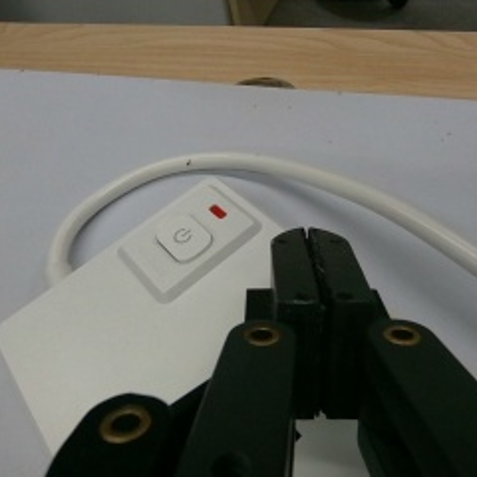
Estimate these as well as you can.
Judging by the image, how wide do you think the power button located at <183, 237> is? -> Approximately 0.5 inches.
